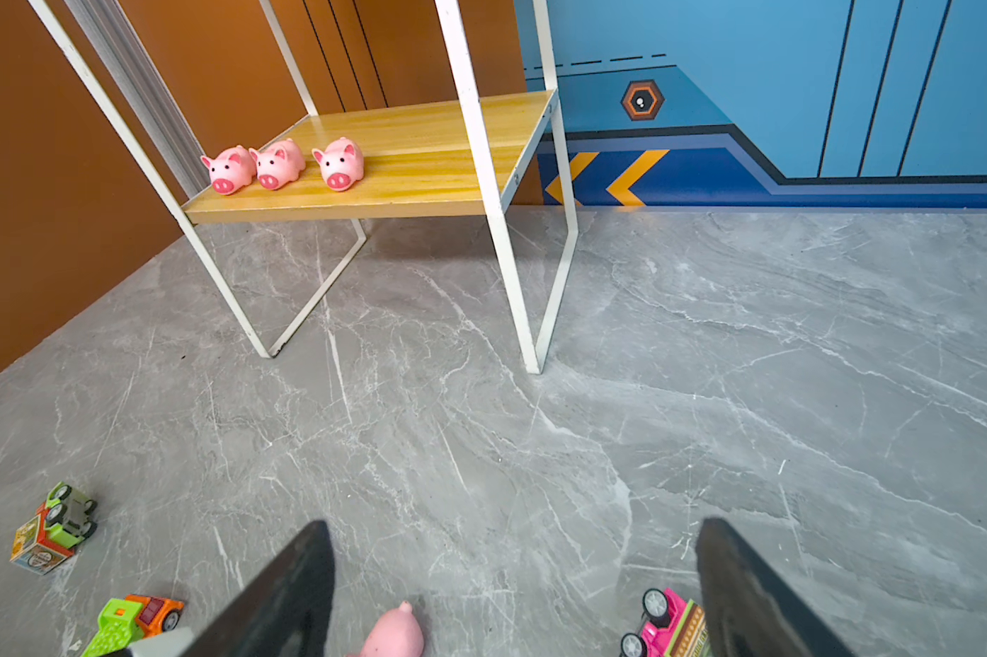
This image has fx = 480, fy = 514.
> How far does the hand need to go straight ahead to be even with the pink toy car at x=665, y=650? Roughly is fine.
About 66 mm
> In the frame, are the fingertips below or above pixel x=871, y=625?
Above
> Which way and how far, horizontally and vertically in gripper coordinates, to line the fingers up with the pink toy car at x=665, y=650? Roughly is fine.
75 mm right; 171 mm down
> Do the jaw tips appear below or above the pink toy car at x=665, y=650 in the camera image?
Above
